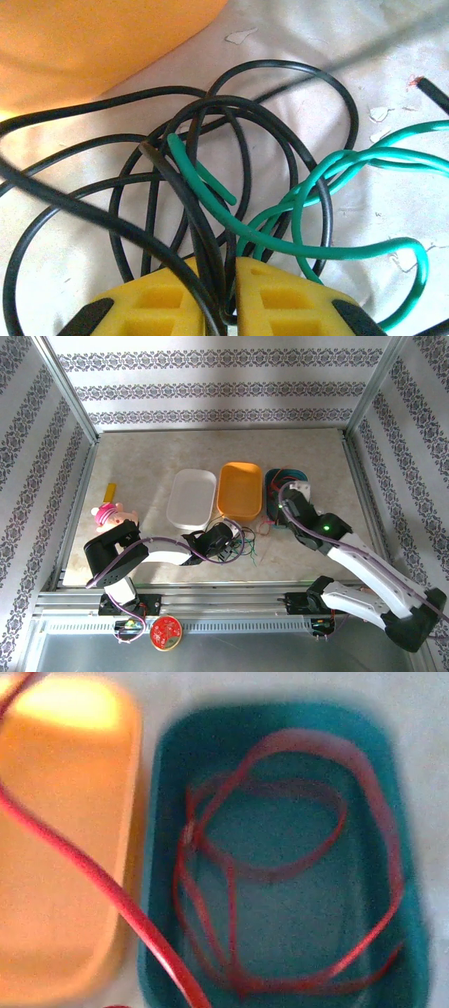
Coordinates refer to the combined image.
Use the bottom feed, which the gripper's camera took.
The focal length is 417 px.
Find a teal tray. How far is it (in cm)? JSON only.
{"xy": [410, 991], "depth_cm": 23.1}
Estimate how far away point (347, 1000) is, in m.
0.283
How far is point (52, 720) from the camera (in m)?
0.350
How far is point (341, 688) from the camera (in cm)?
38.8
